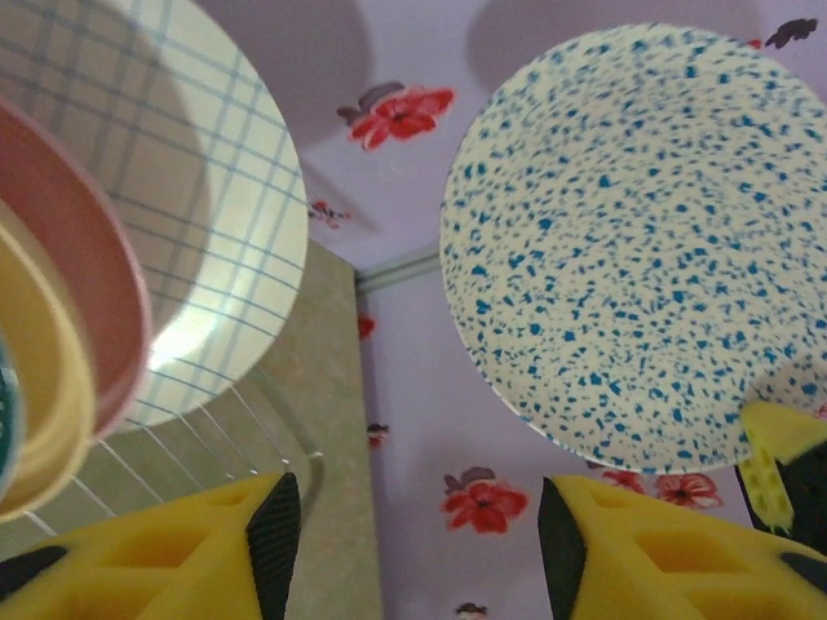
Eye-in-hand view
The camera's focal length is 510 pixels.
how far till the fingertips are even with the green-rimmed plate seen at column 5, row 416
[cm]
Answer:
Close to 7.4 cm.
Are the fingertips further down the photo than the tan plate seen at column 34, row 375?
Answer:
Yes.
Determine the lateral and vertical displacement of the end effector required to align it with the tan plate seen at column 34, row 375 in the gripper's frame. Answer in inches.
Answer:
Go 5.7 in left and 1.6 in down.
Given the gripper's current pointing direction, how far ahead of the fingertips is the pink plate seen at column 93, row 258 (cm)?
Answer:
I'd say 10.3 cm.
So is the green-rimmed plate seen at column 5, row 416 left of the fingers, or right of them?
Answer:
Confirmed: left.
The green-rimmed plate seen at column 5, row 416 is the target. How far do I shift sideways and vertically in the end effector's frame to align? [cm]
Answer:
Move 15.6 cm left and 5.5 cm down.
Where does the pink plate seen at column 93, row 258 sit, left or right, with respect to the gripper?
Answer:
Easy: left.
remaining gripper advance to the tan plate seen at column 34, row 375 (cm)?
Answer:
8.0 cm from the fingertips.
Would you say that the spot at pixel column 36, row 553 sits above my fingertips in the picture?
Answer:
No.
